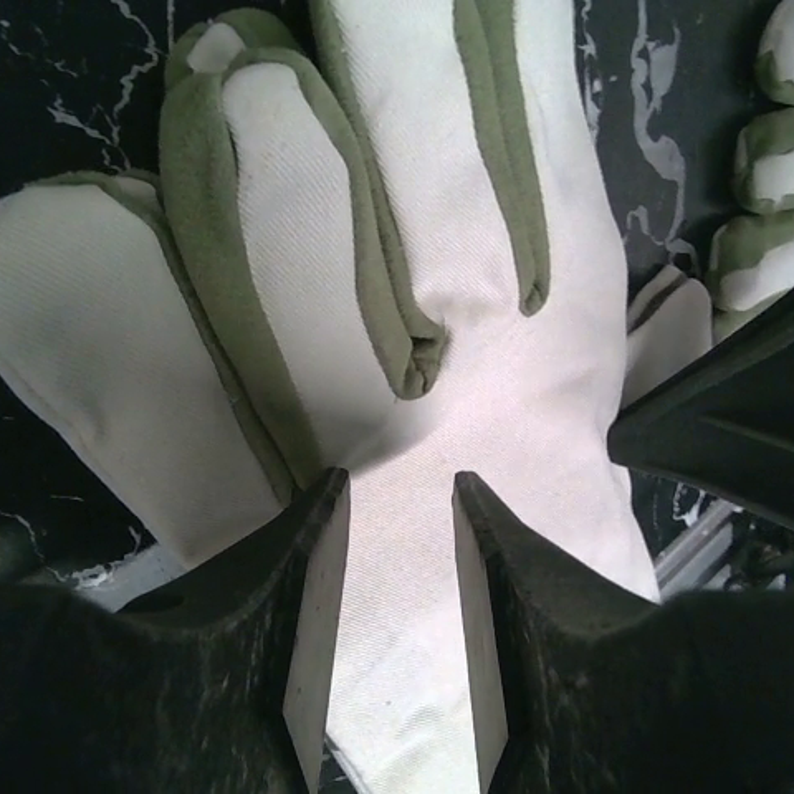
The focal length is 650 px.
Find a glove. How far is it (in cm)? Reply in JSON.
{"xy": [384, 298], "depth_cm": 12.7}
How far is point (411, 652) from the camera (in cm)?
17.8
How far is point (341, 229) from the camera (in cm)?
11.6
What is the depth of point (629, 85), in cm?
18.8
